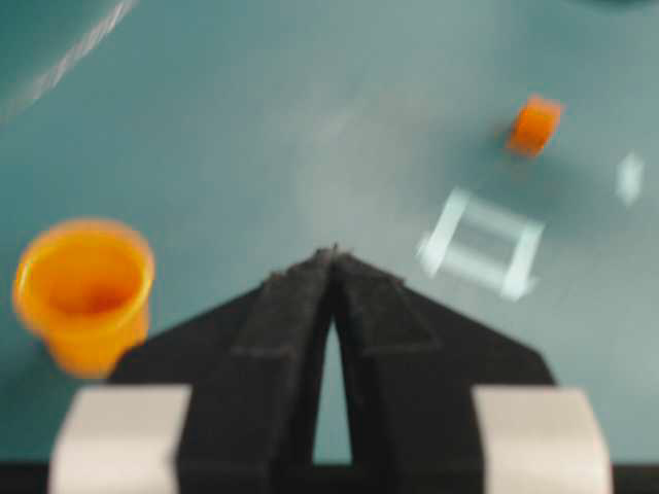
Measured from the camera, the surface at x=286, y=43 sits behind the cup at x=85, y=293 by 0.161 metres.
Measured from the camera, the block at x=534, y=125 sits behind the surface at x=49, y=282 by 0.151 metres.
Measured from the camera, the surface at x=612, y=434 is 0.371 metres away.
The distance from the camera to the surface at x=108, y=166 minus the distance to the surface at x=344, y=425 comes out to 0.076 metres.
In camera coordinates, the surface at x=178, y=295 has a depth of 0.380 metres.
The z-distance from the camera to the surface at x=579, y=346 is 0.402 metres.
